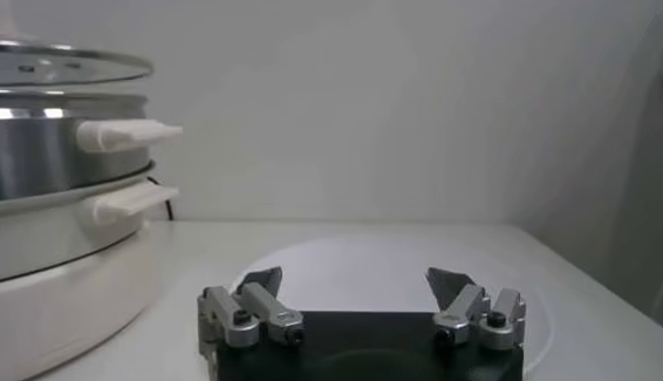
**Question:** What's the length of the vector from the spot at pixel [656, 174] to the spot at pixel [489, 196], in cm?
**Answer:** 29.1

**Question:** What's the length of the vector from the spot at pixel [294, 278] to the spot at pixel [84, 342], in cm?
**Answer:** 20.7

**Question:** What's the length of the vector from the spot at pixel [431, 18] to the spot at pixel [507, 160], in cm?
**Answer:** 26.8

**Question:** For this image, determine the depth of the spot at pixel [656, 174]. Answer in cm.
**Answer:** 65.0

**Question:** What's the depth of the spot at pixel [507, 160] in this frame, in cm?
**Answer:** 65.1

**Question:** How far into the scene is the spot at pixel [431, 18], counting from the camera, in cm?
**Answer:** 59.5

